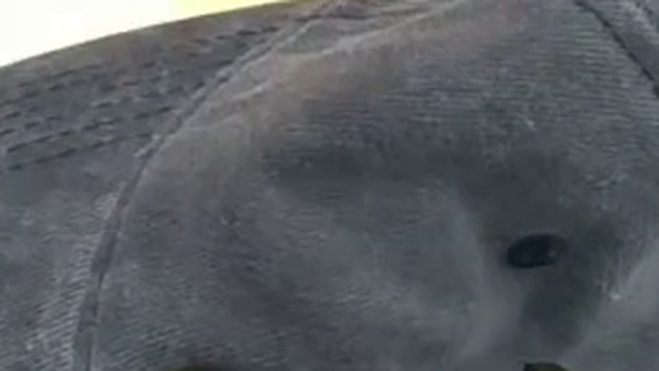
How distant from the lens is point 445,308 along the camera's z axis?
11.4 cm

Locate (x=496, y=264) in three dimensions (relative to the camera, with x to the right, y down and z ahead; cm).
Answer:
(2.5, 1.2, 11.8)

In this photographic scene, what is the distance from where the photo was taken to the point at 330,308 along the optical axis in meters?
0.109

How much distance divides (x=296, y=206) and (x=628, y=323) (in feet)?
0.180

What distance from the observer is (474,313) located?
0.117m

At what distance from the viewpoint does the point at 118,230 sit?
11.4 centimetres

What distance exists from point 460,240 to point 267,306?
0.030 meters

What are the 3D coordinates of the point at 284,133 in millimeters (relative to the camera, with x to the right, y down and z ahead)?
(-6, -7, 110)

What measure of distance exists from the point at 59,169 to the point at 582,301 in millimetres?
82

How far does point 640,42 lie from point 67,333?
3.50 inches

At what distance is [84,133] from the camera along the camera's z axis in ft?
0.398

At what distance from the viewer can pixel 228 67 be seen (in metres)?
0.125

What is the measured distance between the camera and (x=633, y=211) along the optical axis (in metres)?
0.113

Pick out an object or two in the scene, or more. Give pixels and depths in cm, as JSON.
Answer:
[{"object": "blue denim cap", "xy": [308, 306], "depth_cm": 10.9}]

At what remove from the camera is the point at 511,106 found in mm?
108
